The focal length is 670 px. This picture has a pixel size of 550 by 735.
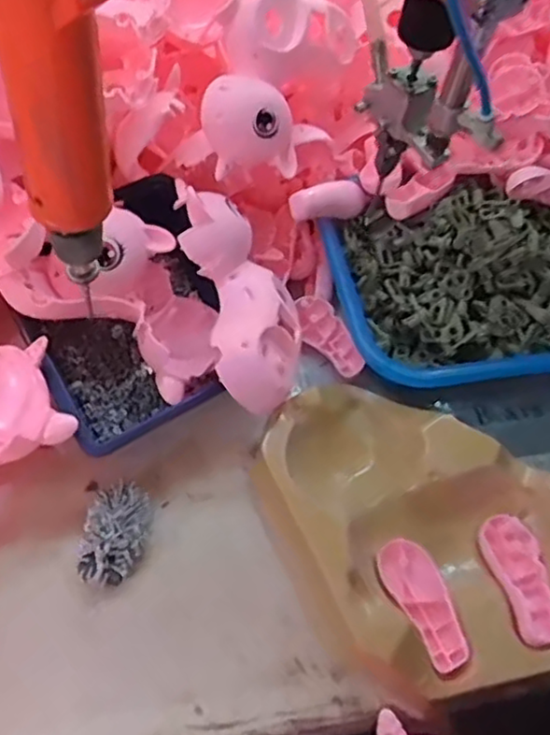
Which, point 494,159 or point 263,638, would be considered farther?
point 494,159

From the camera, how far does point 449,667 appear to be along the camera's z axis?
0.378 metres

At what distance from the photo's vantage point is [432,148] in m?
0.329

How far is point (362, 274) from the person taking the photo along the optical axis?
0.479 meters

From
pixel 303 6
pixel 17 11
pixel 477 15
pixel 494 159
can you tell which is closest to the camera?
pixel 17 11

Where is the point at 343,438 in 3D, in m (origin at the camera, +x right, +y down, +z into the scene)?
(0.042, 0.042, 0.427)

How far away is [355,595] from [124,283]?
22.6 centimetres

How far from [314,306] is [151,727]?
28.2 cm

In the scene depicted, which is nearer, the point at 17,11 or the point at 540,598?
the point at 17,11

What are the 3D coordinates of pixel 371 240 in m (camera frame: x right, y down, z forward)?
(0.072, -0.096, 0.497)

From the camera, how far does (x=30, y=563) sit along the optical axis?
403mm

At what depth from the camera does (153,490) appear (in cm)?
43.2

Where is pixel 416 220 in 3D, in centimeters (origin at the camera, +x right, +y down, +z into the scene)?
(10.4, -11.0, 49.3)

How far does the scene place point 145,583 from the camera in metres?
0.404

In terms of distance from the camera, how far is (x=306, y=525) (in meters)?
0.378

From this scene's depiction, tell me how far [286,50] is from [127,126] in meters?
0.121

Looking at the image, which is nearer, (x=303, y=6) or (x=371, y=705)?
(x=371, y=705)

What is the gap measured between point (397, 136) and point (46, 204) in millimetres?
184

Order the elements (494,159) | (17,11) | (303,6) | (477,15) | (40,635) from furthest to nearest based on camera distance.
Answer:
(494,159)
(303,6)
(40,635)
(477,15)
(17,11)

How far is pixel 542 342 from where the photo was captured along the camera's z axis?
46.8 centimetres

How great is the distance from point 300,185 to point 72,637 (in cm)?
35.8

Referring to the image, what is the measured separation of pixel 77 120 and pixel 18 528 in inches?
11.08

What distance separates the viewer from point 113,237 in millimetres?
412
